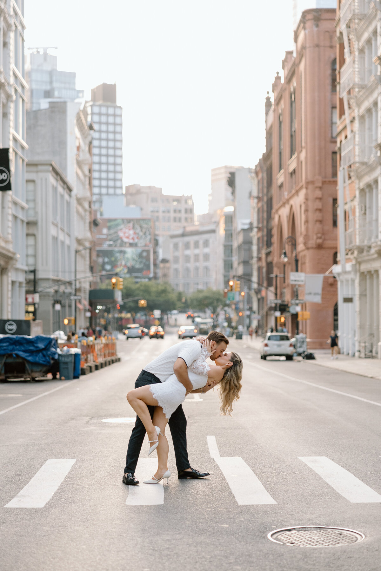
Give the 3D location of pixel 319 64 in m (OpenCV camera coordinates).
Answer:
(10.16, -17.39, 58.44)

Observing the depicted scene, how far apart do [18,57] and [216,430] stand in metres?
44.1

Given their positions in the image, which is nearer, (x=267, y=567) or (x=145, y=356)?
(x=267, y=567)

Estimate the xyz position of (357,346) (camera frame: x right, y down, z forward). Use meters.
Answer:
(9.59, 3.51, 42.78)

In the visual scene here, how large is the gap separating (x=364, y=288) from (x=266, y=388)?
22.3 meters

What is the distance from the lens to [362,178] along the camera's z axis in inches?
1618

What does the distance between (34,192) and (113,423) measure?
179 ft

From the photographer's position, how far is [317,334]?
186 ft

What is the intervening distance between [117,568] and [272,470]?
401 centimetres

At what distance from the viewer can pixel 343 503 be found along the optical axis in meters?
7.25

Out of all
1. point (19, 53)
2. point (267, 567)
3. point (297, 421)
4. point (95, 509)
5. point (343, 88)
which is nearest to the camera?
point (267, 567)

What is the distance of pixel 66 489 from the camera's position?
8.04 meters

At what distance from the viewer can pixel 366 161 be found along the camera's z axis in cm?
3938

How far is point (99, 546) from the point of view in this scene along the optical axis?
5.85 metres

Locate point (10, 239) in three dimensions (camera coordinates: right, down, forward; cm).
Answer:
(-1127, -292, 4672)

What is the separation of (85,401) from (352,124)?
3091cm

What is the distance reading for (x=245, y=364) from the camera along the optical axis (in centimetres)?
3712

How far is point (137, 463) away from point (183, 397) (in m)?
1.94

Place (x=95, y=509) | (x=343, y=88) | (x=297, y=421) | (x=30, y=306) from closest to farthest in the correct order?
(x=95, y=509) → (x=297, y=421) → (x=343, y=88) → (x=30, y=306)

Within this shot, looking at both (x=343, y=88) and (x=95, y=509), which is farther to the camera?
(x=343, y=88)

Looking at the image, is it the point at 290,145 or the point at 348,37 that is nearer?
the point at 348,37

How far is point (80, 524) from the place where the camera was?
655cm

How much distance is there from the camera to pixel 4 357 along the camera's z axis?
25.8 meters
